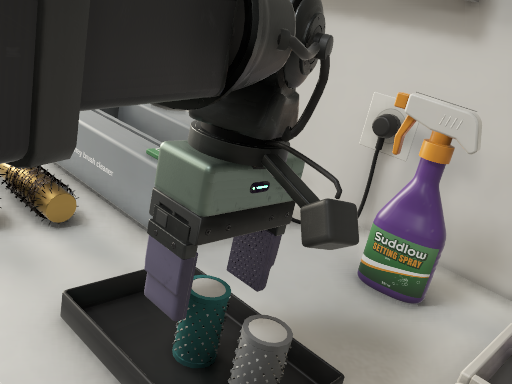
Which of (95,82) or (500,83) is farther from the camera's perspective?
(500,83)

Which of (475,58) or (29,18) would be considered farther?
(475,58)

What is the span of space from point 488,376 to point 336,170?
41.5 centimetres

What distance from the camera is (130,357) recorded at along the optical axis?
0.38 metres

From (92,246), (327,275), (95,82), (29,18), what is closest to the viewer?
(29,18)

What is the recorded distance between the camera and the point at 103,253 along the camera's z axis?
519 mm

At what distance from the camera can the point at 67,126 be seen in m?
0.13

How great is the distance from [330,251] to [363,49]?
1.007 feet

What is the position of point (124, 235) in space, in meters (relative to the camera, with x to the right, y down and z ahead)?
(-0.152, 0.050, 0.567)

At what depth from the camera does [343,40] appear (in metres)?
0.75

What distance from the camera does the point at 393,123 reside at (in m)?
0.69

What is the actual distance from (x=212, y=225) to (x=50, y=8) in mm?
212

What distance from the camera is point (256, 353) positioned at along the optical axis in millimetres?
327

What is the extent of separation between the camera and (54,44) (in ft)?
0.37

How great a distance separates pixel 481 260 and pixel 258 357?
434 millimetres

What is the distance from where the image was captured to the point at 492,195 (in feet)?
2.06

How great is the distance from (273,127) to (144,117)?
538 mm

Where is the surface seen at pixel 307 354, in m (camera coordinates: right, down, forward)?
(0.042, 0.131, 0.397)

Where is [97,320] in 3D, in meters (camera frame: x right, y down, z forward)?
(-0.132, 0.107, 0.409)

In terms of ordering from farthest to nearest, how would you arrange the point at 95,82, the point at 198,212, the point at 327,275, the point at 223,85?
1. the point at 327,275
2. the point at 198,212
3. the point at 223,85
4. the point at 95,82

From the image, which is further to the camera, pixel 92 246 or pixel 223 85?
pixel 92 246

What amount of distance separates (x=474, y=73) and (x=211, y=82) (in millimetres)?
523

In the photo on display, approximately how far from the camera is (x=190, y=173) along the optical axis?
0.993 feet
